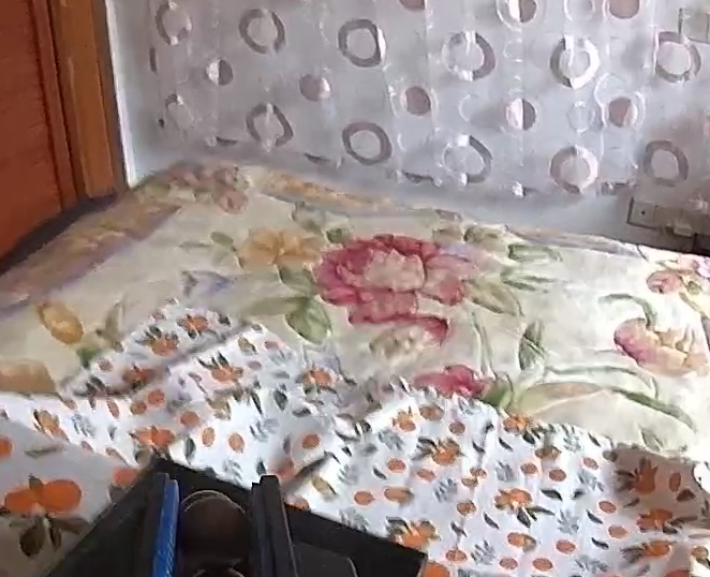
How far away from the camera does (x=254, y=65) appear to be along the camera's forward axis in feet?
6.84

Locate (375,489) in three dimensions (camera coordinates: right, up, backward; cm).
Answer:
(2.7, -21.6, -69.5)

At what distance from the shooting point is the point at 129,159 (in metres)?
2.36

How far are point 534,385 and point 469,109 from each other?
4.228 feet

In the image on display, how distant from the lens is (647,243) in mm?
1985

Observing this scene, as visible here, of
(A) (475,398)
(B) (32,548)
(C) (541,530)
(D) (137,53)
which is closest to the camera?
(B) (32,548)

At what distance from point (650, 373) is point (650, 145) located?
119.1 cm

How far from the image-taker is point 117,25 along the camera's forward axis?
6.969ft

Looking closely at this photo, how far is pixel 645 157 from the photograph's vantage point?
1.87 m

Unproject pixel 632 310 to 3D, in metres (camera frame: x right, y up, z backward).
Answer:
(0.474, -0.030, -1.052)

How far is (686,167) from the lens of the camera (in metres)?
1.83

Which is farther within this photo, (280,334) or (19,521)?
(280,334)

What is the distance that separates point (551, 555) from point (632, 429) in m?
0.26

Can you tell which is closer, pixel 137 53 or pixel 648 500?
pixel 648 500

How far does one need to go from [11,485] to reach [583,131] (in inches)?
75.10

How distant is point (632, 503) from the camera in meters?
0.68

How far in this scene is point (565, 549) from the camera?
0.62 m
